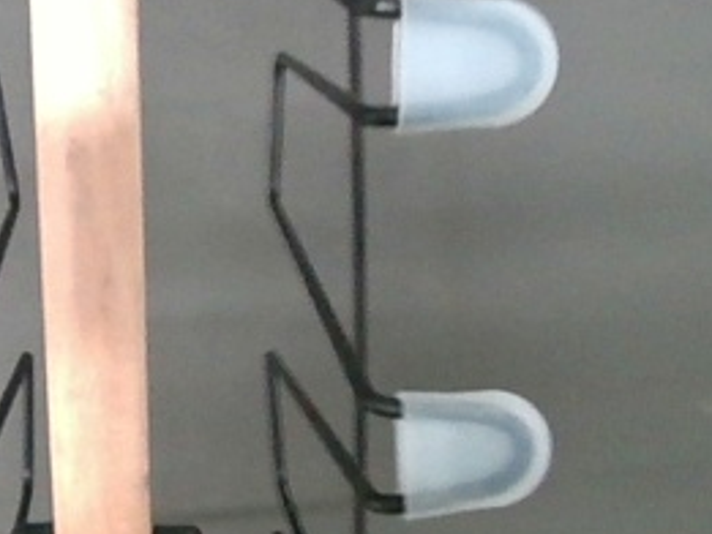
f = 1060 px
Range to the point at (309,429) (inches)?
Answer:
18.4 inches or so.
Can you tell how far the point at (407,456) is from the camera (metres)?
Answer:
Approximately 0.174 metres.
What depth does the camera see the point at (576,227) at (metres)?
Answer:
0.459 metres.
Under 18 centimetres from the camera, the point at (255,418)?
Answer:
No
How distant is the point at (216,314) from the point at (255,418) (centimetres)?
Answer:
I get 5.0 centimetres.
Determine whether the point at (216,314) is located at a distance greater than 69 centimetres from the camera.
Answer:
No
